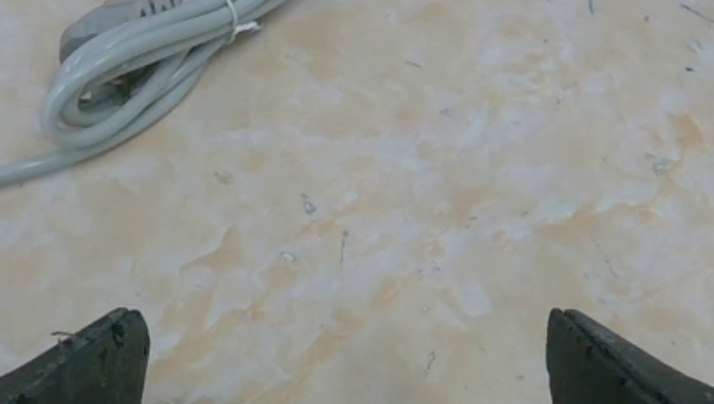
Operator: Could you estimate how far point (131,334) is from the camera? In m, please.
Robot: 0.138 m from the camera.
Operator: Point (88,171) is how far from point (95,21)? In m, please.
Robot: It comes to 0.061 m.
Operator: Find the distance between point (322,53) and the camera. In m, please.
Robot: 0.357 m.
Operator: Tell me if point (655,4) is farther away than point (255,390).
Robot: Yes.
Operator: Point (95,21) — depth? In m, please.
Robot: Depth: 0.307 m.
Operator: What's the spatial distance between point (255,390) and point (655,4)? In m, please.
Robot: I'd say 0.277 m.
